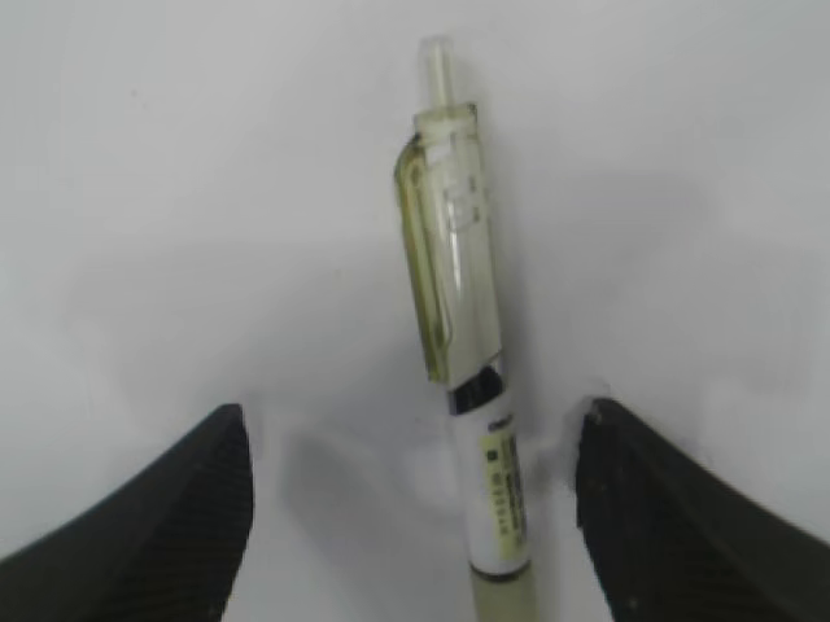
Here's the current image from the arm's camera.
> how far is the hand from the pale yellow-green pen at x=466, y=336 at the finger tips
The gap from the gripper tips to the pale yellow-green pen at x=466, y=336 is around 2.2 centimeters.
